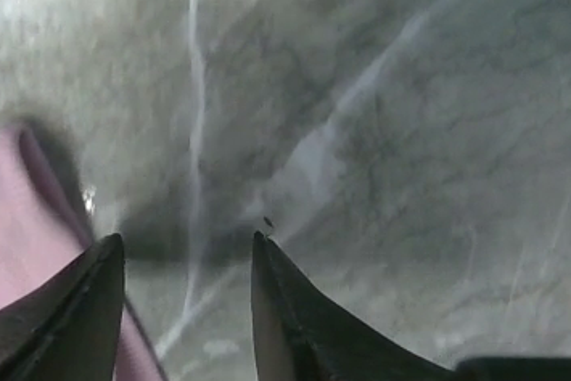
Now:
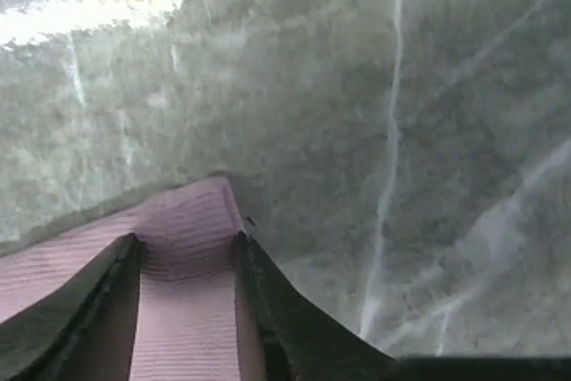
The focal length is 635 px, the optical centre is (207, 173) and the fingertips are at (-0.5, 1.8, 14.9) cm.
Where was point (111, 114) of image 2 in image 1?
out of view
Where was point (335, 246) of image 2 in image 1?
[151, 188]
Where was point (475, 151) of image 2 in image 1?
[284, 77]
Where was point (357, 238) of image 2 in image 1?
[173, 178]
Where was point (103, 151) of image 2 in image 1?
out of view
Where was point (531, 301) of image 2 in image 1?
[357, 230]
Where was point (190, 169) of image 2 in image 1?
out of view
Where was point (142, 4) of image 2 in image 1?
out of view
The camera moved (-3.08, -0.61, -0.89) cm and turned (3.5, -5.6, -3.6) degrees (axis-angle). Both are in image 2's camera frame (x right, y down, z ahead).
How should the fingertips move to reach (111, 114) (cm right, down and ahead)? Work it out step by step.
In image 1: out of view, so can't triangulate
Estimated depth ~ 15.4 cm
Right of the camera = (x - centre x) * depth / focal length = (111 - 207) * 15.4 / 635 = -2.3 cm
Down from the camera = (y - centre y) * depth / focal length = (114 - 173) * 15.4 / 635 = -1.4 cm
Offset = (right, down, depth) - fingertips = (-2.3, -1.4, 15.4) - (-0.5, 1.8, 14.9) = (-1.8, -3.2, 0.5) cm
Would the fingertips close on that exact spot? no
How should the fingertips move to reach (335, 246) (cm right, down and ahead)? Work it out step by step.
In image 1: (151, 188)
Lens distortion: small
Without the rotation = (151, 188) rotated by (-3.5, 5.6, 3.6) degrees = (211, 225)
Parallax in x = 211 - 335 = -124 px
Pixels from centre = 211 - 207 = 4 px
Depth = (focal length * move right - pixels from centre * move ahead) / parallax = (635 * (-3.08) - 4 * (-0.89)) / (-124) = (-1955.8 - (-3.56)) / (-124) = -1952.24 / (-124) = 15.7 cm
Right of the camera = (x - centre x) * depth / focal length = (335 - 207) * 15.7 / 635 = 3.2 cm
Down from the camera = (y - centre y) * depth / focal length = (246 - 173) * 15.7 / 635 = 1.8 cm
Offset = (right, down, depth) - fingertips = (3.2, 1.8, 15.7) - (-0.5, 1.8, 14.9) = (3.7, 0.0, 0.8) cm
Would the fingertips close on that exact spot? maybe
